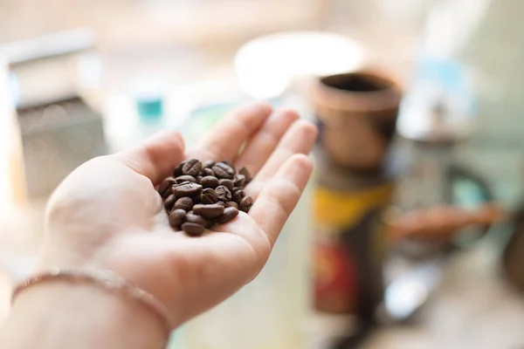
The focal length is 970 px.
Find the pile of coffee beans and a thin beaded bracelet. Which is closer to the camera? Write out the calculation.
Pile of coffee beans: at (204, 195), depth ≈ 51.7 cm
Thin beaded bracelet: at (104, 283), depth ≈ 44.9 cm
Depths: 44.9 < 51.7
Closer to the camera: thin beaded bracelet
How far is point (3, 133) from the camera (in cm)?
69.4
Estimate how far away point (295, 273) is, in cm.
66.9
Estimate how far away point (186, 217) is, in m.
0.496
